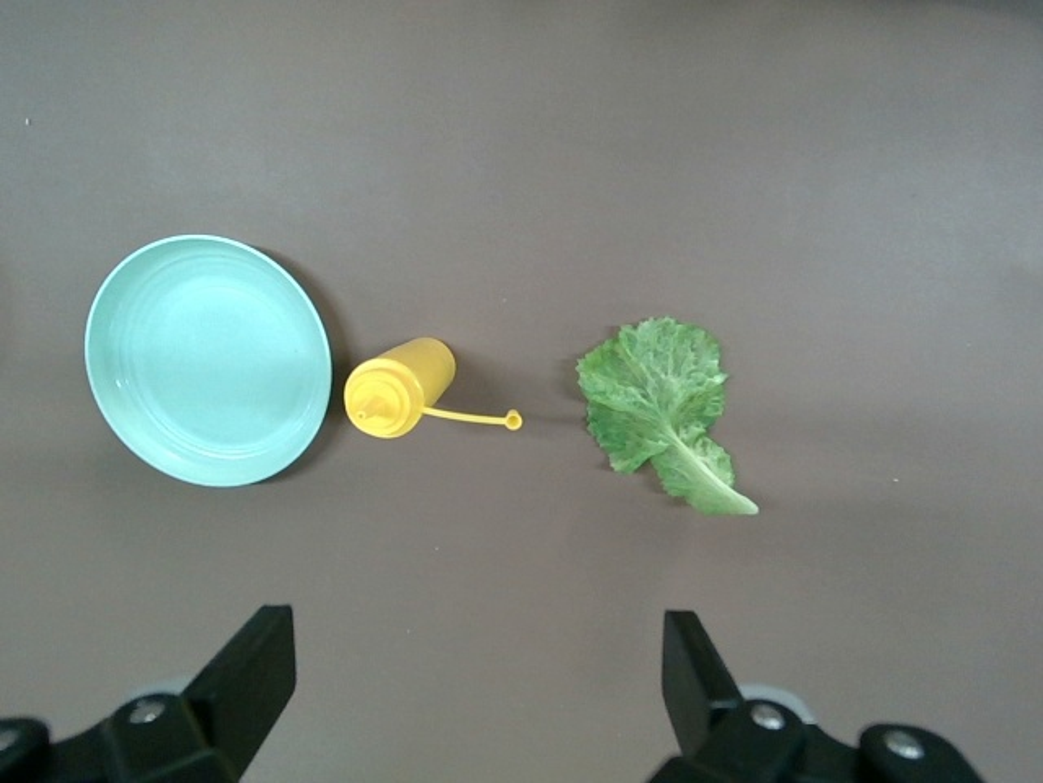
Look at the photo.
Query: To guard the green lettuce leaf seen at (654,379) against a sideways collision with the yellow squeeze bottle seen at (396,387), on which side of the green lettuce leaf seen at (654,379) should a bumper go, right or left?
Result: left
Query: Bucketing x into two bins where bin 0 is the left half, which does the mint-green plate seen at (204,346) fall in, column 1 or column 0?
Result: column 0
